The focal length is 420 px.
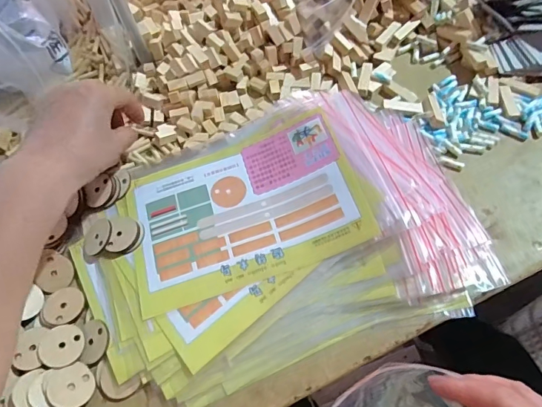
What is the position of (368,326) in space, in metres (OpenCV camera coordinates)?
(0.079, 0.099, 0.339)

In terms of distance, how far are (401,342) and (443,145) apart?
195mm

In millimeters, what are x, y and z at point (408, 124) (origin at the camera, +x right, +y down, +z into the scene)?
(133, -76, 405)

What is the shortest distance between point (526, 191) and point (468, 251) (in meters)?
0.100

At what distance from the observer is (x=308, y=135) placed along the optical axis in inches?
15.70

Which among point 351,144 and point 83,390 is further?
point 351,144

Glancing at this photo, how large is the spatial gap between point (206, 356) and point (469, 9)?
1.425ft

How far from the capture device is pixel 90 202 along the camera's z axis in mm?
406

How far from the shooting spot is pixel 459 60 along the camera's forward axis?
1.517ft

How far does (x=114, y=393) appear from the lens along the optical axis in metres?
0.333

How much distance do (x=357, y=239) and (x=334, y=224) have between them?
0.92 inches

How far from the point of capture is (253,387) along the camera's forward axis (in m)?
0.330

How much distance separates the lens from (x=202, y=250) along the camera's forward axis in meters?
0.373

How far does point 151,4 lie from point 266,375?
44.3 cm

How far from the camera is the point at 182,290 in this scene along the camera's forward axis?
357 millimetres

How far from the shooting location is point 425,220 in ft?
1.143

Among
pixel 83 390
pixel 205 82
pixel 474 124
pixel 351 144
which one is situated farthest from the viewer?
pixel 205 82

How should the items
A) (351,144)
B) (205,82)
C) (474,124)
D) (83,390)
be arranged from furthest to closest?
(205,82)
(474,124)
(351,144)
(83,390)

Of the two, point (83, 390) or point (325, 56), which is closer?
point (83, 390)

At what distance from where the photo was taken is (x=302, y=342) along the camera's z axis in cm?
33.8

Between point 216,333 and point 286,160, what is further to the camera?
point 286,160

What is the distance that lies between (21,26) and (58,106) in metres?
0.118

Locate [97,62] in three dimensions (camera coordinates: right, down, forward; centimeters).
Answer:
(-19.9, -16.1, 47.9)
